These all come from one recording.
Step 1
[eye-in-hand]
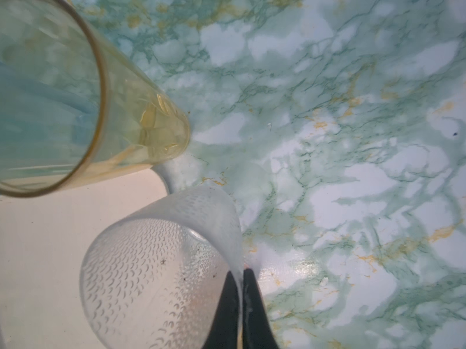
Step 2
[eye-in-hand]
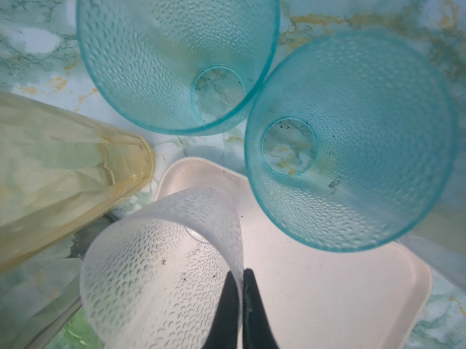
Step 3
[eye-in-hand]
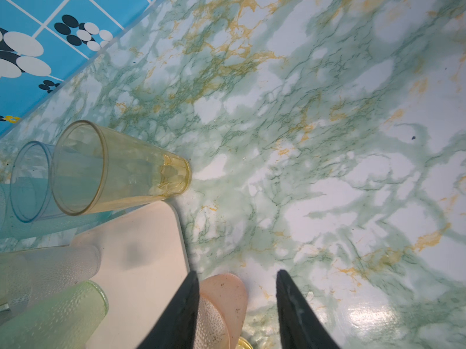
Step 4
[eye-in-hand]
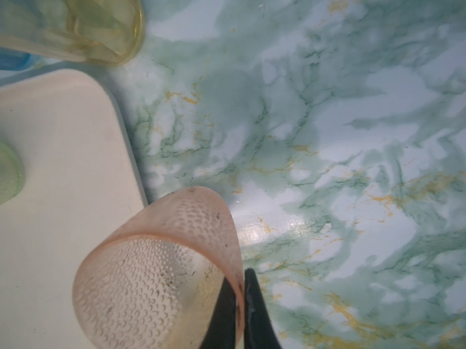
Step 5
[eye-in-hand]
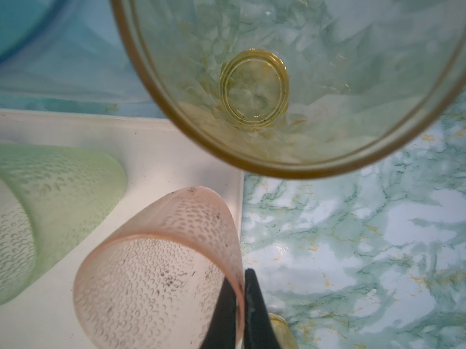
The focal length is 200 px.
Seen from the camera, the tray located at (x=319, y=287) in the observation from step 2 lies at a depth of one hundred ninety-eight millimetres.
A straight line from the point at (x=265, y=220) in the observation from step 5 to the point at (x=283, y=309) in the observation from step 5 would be one hundred millimetres long.
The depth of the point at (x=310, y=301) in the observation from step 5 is two hundred sixteen millimetres.
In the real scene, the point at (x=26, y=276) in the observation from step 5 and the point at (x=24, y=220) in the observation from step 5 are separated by twenty-seven millimetres, point to point.
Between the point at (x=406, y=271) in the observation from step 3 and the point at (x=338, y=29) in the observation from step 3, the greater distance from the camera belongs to the point at (x=338, y=29) in the observation from step 3.
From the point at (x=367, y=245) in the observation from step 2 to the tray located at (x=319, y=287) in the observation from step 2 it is one hundred forty-nine millimetres.
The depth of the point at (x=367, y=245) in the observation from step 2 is seventy-seven millimetres.
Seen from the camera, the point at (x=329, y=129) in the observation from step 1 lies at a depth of two hundred one millimetres.
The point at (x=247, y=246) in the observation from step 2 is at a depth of one hundred ninety-nine millimetres.
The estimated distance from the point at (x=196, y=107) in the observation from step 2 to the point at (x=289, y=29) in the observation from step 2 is one hundred eight millimetres.
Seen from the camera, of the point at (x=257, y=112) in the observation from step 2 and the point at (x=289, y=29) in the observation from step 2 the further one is the point at (x=289, y=29) in the observation from step 2.
